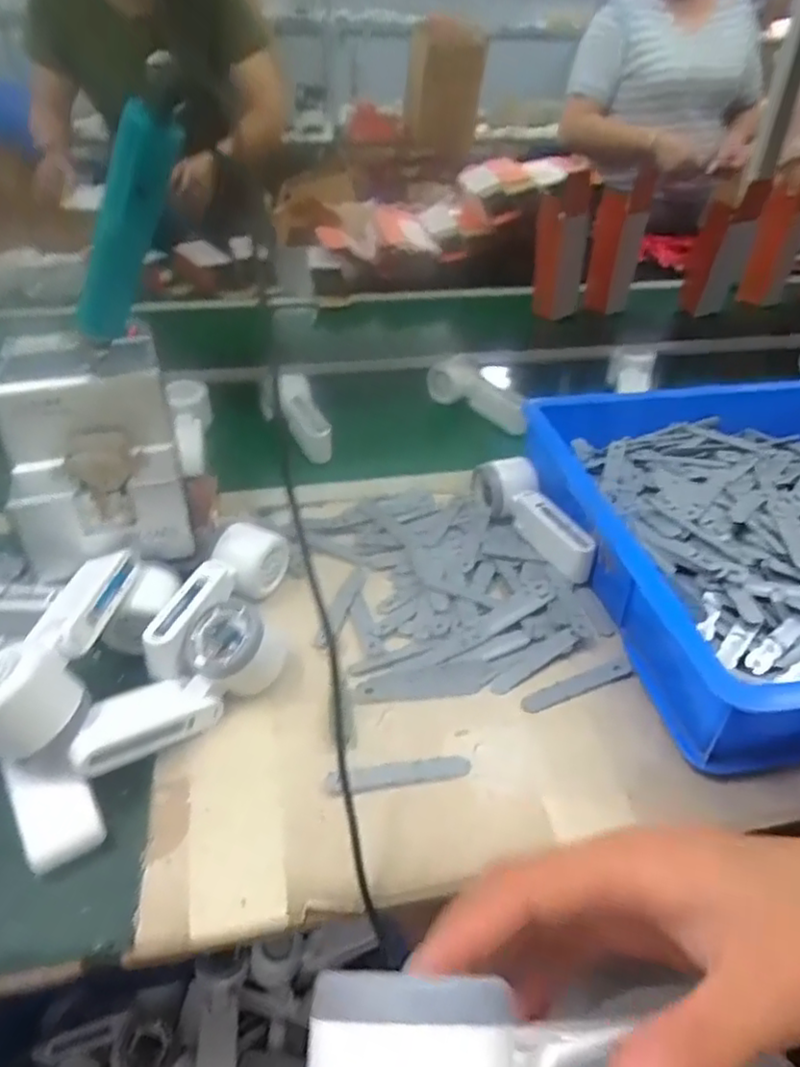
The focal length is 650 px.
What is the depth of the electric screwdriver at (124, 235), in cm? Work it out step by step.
Opposite edges: (153, 109), (91, 341)
True size parallel to the image plane ≈ 15.5 cm
Size in pixels = √((153 − 91)² + (341 − 109)²) = 240 px
Distance from the camera = focal length × true size / size in pixels = 650 × 15.5 / 240 = 42.0 cm
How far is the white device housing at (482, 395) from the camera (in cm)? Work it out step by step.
Opposite edges: (427, 373), (525, 416)
True size parallel to the image plane ≈ 14.5 cm
Size in pixels = √((525 − 427)² + (416 − 373)²) = 107 px
Distance from the camera = focal length × true size / size in pixels = 650 × 14.5 / 107 = 88.1 cm
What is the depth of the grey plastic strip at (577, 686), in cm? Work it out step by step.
Opposite edges: (521, 708), (630, 665)
True size parallel to the image plane ≈ 8.9 cm
Size in pixels = √((630 − 521)² + (708 − 665)²) = 117 px
Distance from the camera = focal length × true size / size in pixels = 650 × 8.9 / 117 = 49.4 cm
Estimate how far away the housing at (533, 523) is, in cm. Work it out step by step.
Opposite edges: (488, 462), (587, 582)
True size parallel to the image plane ≈ 15.1 cm
Size in pixels = √((587 − 488)² + (582 − 462)²) = 156 px
Distance from the camera = focal length × true size / size in pixels = 650 × 15.1 / 156 = 62.9 cm
